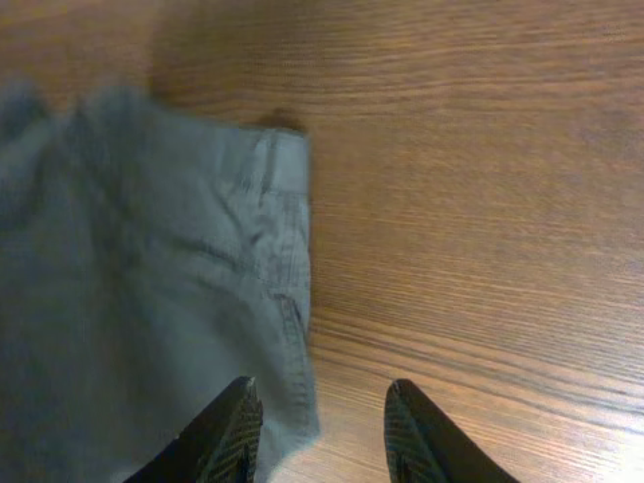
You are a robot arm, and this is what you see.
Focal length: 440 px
What's the range from the camera to the surface at <400, 425>? Answer in centimeters. Digits only.

8.1

Check whether the distance from the camera to the surface at <78, 297> is below 90 cm.

yes

Compute the depth of the surface at <260, 369> in camera coordinates. Answer in centimeters. Digits only.

31.7

Tell me if the surface at <32, 175> is beyond 90 cm from the camera.

no

I'm wondering how far the surface at <260, 369> is from the surface at <78, 297>. Answer in centimeters. Digits only.

16.8

